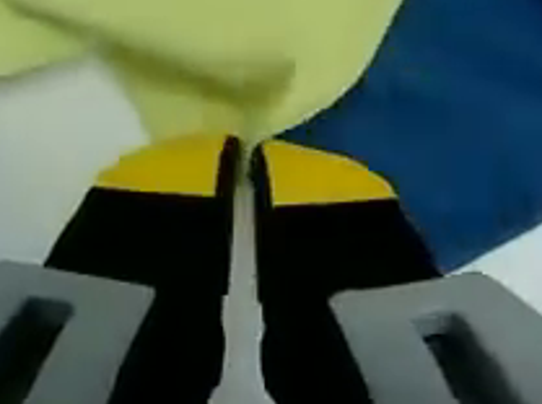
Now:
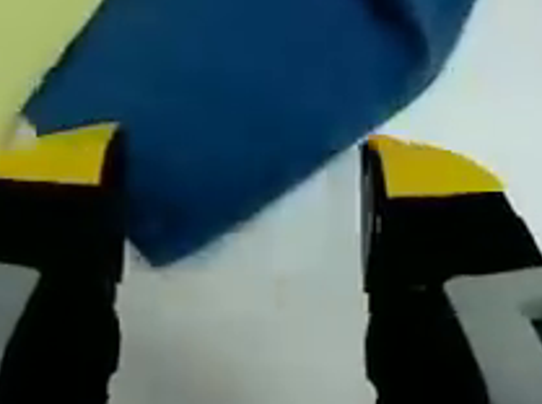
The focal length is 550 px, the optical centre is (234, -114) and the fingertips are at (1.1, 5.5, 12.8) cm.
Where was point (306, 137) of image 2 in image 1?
[525, 196]
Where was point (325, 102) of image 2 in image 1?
out of view
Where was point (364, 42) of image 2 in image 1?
out of view
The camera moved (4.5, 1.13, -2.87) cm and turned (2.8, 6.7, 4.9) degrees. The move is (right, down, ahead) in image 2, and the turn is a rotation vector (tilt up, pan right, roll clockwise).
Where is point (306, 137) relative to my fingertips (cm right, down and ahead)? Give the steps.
Match in image 1: (525, 196)
Lens distortion: too large to triangulate
Estimated depth ≈ 13.6 cm
Right of the camera ≈ 2.0 cm
Down from the camera ≈ 6.8 cm
Offset = (right, down, depth) - fingertips = (2.0, 6.8, 13.6) - (1.1, 5.5, 12.8) = (0.9, 1.3, 0.8) cm
Is that point where the fingertips would close? maybe
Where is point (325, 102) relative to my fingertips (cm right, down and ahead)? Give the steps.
Match in image 1: out of view, so can't triangulate
Estimated depth ≈ 14.2 cm
Right of the camera ≈ 2.5 cm
Down from the camera ≈ 6.0 cm
Offset = (right, down, depth) - fingertips = (2.5, 6.0, 14.2) - (1.1, 5.5, 12.8) = (1.4, 0.5, 1.4) cm
Is that point where the fingertips would close? maybe
